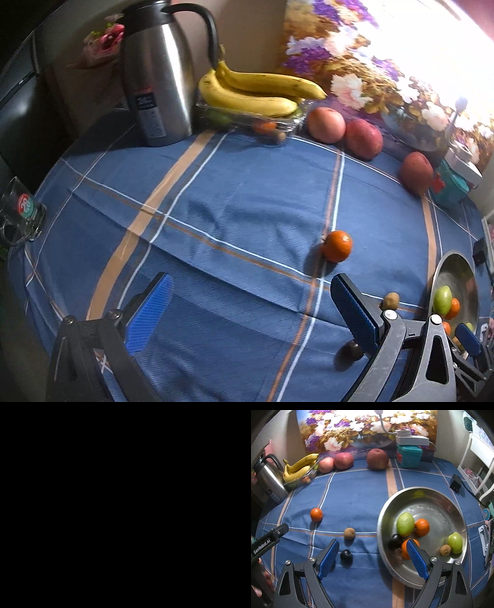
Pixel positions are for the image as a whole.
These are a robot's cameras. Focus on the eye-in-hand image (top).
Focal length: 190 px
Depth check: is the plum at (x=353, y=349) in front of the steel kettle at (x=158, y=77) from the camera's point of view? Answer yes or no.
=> yes
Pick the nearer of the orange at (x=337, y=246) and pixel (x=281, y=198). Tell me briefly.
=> The orange at (x=337, y=246).
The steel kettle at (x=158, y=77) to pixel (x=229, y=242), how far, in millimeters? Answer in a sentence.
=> I get 255 millimeters.
